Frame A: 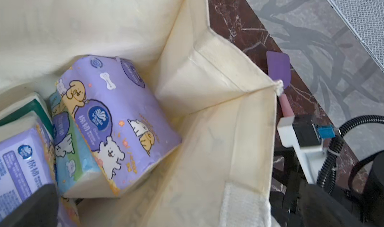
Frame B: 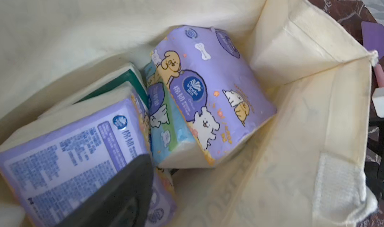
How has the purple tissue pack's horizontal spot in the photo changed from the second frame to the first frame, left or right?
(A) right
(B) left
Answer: (B) left
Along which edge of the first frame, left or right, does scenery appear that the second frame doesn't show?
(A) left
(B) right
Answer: (B) right
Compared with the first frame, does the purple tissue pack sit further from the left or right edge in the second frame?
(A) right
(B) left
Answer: (B) left
